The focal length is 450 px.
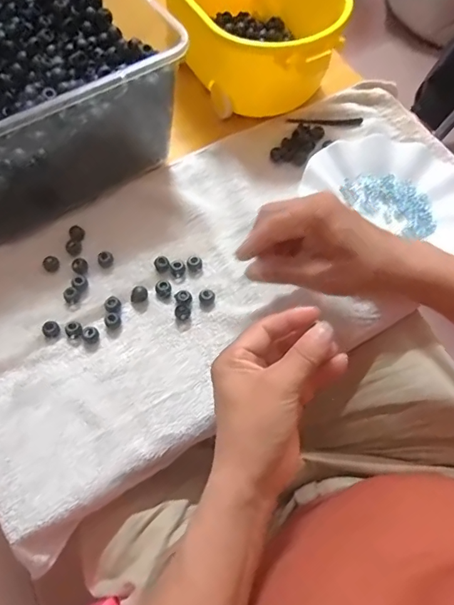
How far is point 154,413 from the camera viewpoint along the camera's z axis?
0.39 metres

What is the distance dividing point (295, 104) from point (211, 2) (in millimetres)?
219

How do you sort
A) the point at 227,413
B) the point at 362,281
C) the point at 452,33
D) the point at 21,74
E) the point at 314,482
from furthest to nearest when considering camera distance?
the point at 452,33 → the point at 21,74 → the point at 314,482 → the point at 362,281 → the point at 227,413

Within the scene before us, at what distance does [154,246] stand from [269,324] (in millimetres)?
189

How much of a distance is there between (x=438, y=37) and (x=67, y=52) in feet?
4.40

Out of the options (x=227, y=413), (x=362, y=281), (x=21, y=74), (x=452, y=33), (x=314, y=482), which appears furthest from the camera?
(x=452, y=33)

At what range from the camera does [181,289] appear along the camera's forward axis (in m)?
0.44

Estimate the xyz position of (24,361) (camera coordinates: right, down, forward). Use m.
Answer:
(-0.187, 0.055, 0.405)

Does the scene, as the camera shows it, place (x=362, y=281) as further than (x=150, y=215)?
No

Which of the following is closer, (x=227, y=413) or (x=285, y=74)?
(x=227, y=413)

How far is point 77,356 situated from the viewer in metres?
0.41

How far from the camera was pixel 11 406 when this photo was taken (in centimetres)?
38.3

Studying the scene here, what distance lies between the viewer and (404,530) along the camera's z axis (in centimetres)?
31.7

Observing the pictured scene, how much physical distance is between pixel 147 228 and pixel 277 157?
0.17m

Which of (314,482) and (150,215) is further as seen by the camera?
(150,215)

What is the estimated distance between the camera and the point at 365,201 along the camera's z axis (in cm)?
50.4

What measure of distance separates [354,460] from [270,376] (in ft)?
0.61

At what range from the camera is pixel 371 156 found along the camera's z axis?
0.52m

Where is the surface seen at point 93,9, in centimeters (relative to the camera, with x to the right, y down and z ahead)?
(-13.7, -29.7, 48.2)

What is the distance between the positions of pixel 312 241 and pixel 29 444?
11.27 inches

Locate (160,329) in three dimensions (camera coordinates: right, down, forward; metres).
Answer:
(-0.064, 0.028, 0.427)

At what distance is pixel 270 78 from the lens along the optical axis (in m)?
0.49

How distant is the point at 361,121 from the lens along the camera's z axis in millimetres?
564
